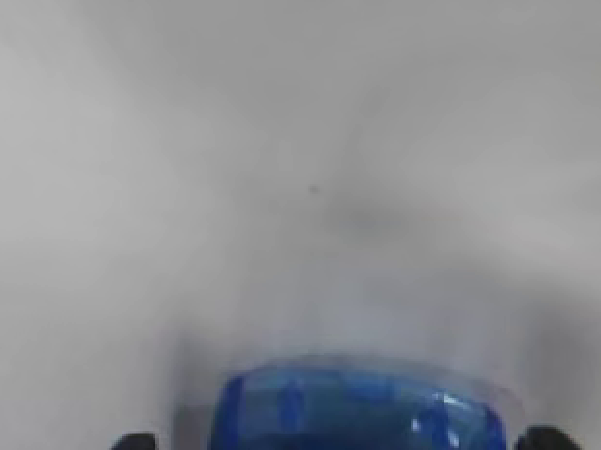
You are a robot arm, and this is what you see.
The distance between the lens and the point at (0, 28) is 5 inches.
The distance between the lens and the point at (468, 229) is 5 inches.
The distance between the lens and the point at (63, 431) is 5 inches.
